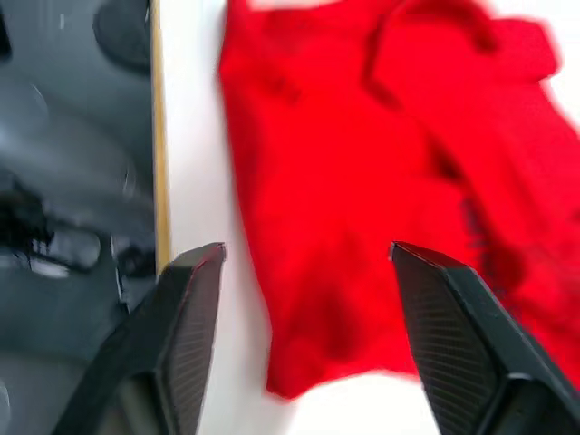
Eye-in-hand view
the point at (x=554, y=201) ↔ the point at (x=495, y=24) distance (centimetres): 12.9
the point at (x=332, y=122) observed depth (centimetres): 19.3
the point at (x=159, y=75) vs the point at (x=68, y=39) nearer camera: point at (x=159, y=75)
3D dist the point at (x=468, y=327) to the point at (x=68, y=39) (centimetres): 110.5
